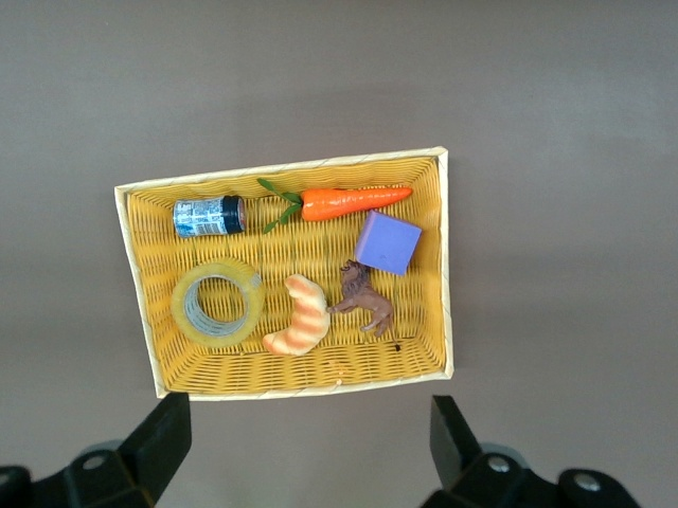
**Question:** What translation vector, in inches, points from the camera to the tape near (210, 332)? Axes: x forward, y left, z up.
**Answer:** (20.9, 6.7, -3.9)

**Question:** What are the camera-frame x, y, z coordinates of the croissant, in inches? The axes are x forward, y left, z up.
**Answer:** (21.1, 1.6, -3.7)

